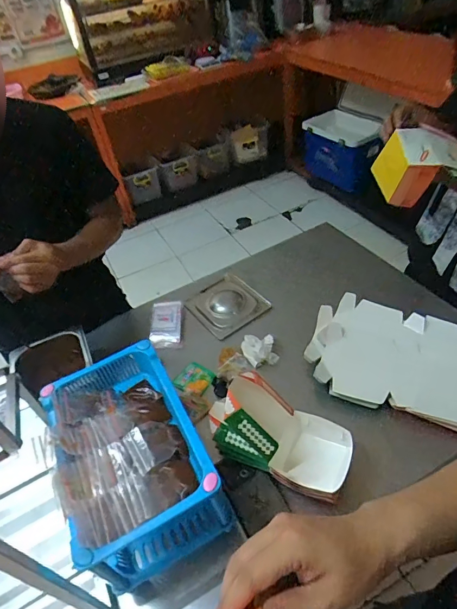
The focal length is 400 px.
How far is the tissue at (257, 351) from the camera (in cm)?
90.0
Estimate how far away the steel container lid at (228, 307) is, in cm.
104.0
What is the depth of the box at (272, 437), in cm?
67.5
